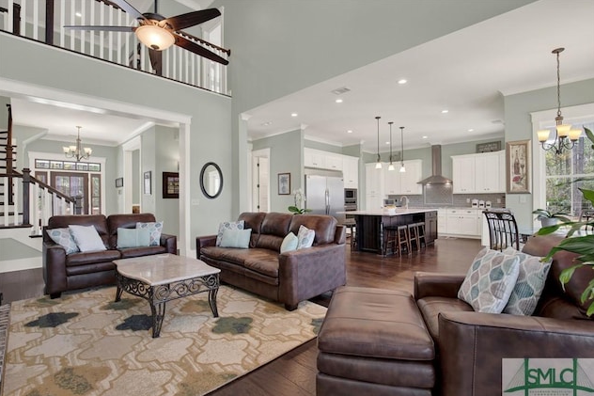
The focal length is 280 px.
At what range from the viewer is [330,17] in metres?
4.13

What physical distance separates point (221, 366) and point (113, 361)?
0.80 m

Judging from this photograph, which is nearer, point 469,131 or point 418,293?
point 418,293

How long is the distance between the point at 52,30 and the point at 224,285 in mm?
4398

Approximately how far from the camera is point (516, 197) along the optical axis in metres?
4.75

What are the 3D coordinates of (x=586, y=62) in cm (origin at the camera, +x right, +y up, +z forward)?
(388, 181, 373)

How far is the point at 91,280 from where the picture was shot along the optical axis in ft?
11.9

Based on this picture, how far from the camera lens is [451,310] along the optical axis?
1782 millimetres

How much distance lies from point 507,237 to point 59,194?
779 centimetres

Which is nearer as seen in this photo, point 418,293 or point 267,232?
point 418,293

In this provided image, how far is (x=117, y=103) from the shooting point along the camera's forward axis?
455cm

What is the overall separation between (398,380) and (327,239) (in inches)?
85.1

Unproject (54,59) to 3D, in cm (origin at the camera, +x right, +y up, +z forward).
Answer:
(-346, 197, 400)

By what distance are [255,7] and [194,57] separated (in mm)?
1624

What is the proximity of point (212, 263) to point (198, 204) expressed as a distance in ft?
6.10

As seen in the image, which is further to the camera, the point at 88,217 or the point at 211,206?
the point at 211,206

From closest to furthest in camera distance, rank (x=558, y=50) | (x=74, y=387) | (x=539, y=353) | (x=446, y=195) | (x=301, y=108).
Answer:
(x=539, y=353) < (x=74, y=387) < (x=558, y=50) < (x=301, y=108) < (x=446, y=195)

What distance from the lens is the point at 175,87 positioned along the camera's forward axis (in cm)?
522

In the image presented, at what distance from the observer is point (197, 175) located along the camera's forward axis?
5516 millimetres

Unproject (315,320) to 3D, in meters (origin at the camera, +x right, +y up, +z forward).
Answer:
(0.18, -1.20, 2.74)

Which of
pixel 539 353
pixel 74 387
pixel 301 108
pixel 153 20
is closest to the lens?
pixel 539 353

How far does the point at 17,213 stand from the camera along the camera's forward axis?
16.4 feet

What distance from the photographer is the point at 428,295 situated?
212cm
